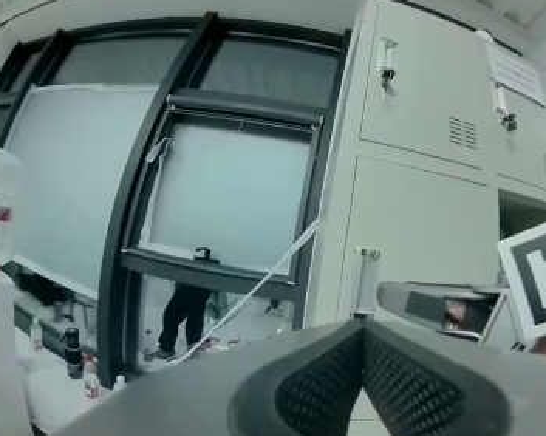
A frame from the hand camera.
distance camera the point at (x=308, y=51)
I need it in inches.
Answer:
54.0 inches
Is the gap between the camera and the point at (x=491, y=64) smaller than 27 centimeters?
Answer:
no
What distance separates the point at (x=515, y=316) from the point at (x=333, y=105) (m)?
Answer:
1.249 meters
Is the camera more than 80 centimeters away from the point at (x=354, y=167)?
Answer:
no
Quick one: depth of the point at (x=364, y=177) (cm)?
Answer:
34.2 centimeters
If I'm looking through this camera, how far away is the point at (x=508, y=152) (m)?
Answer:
0.308 meters
